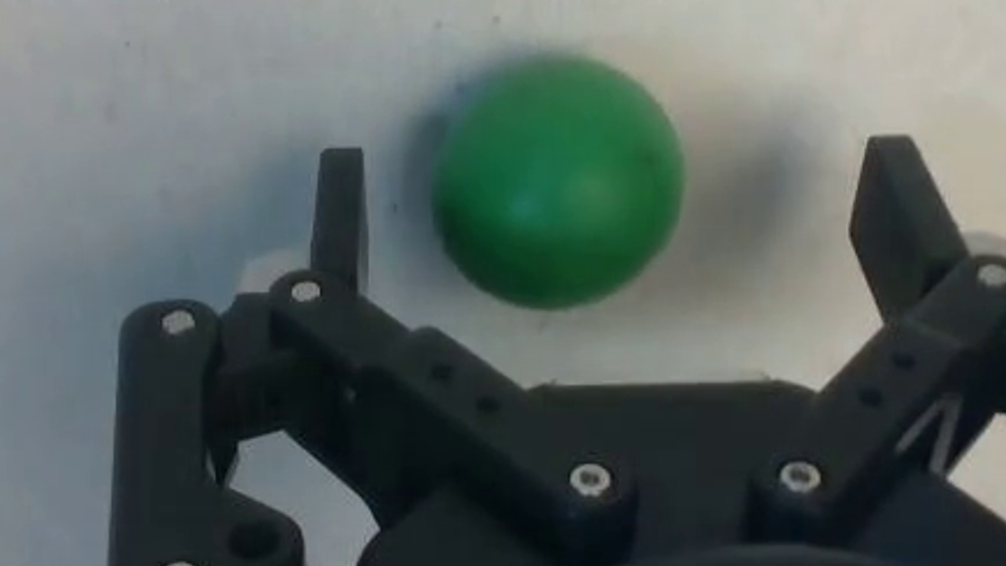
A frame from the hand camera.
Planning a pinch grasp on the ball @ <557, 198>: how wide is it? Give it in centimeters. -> 4.2 centimeters
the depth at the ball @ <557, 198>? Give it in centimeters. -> 22.1 centimeters
